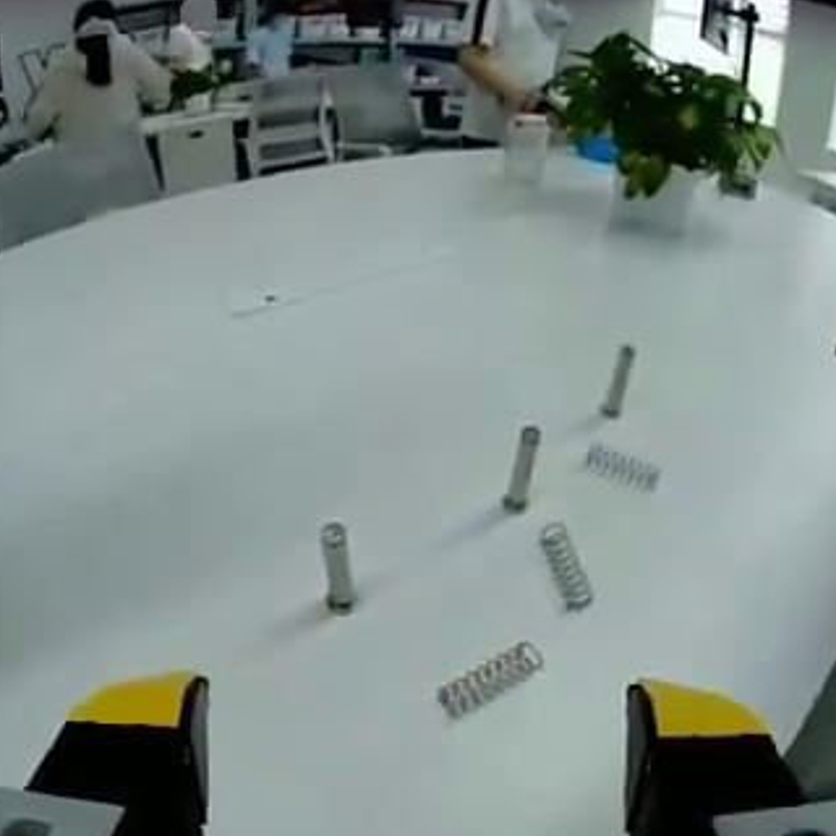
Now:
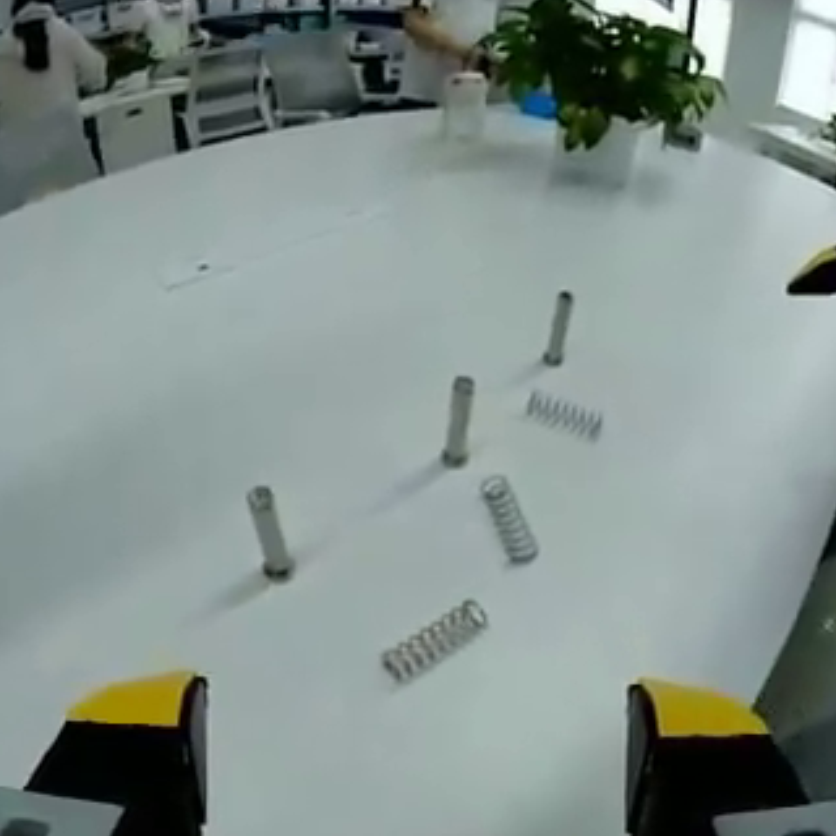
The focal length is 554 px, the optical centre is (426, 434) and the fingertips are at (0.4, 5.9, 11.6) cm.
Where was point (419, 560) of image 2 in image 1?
[478, 601]
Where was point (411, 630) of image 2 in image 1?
[468, 668]
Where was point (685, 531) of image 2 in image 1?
[732, 583]
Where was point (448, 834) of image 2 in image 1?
out of view
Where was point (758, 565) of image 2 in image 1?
[799, 619]
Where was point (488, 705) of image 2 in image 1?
[537, 742]
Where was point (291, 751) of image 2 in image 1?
[342, 776]
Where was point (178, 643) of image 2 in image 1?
[230, 668]
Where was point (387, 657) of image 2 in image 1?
[444, 691]
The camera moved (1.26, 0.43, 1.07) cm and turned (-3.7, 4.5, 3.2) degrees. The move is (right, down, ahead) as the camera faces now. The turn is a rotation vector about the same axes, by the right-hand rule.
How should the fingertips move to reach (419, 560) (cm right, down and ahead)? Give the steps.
Same point in image 1: (478, 601)
Lens distortion: too large to triangulate
Depth ≈ 28.1 cm
Right of the camera = (x − centre x) × depth / focal length = (419 − 426) × 28.1 / 554 = -0.4 cm
Down from the camera = (y − centre y) × depth / focal length = (560 − 434) × 28.1 / 554 = 6.4 cm
Offset = (right, down, depth) − fingertips = (-0.4, 6.4, 28.1) − (0.4, 5.9, 11.6) = (-0.8, 0.5, 16.5) cm
Between the fingers? no
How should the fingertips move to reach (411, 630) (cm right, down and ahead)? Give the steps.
Same point in image 1: (468, 668)
Lens distortion: too large to triangulate
Depth ≈ 25.1 cm
Right of the camera ≈ -0.7 cm
Down from the camera ≈ 9.3 cm
Offset = (right, down, depth) − fingertips = (-0.7, 9.3, 25.1) − (0.4, 5.9, 11.6) = (-1.1, 3.4, 13.5) cm
Between the fingers? no
